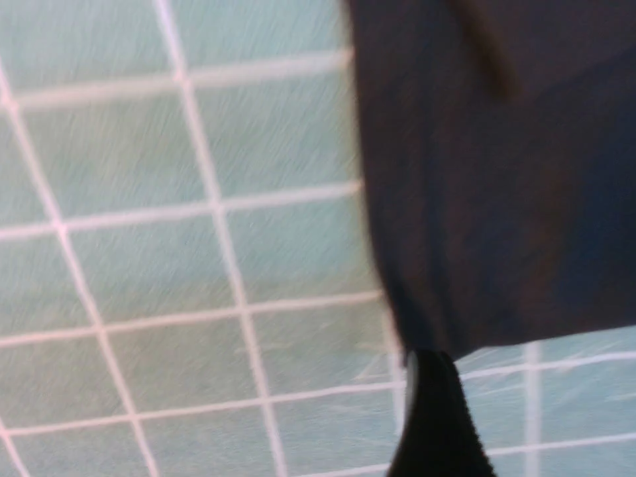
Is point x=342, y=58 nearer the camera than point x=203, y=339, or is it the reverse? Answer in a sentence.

The closer one is point x=342, y=58.

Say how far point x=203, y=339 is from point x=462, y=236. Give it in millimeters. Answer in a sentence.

That's roughly 93 mm.

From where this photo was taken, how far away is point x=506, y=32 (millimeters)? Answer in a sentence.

The depth is 163 mm.

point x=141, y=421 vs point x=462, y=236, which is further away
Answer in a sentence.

The more distant is point x=141, y=421.

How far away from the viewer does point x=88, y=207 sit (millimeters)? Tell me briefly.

About 181 mm from the camera.

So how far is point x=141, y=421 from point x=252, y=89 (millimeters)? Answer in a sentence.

The distance is about 129 mm.

